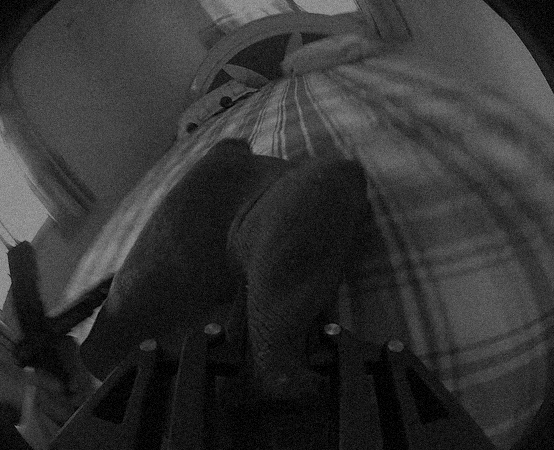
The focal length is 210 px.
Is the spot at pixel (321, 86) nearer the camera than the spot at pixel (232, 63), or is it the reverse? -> spot at pixel (321, 86)
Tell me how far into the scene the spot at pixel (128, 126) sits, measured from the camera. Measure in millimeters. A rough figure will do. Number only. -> 1490
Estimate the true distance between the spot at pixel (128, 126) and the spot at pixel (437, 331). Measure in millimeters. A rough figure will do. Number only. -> 2304
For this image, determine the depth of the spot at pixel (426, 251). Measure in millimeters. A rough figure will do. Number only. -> 109
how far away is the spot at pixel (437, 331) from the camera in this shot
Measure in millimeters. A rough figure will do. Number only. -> 76
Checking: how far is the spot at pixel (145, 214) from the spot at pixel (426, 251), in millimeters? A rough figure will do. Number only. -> 540
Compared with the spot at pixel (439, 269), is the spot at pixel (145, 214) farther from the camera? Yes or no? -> yes
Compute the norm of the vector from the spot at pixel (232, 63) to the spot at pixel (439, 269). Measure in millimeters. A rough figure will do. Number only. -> 1793
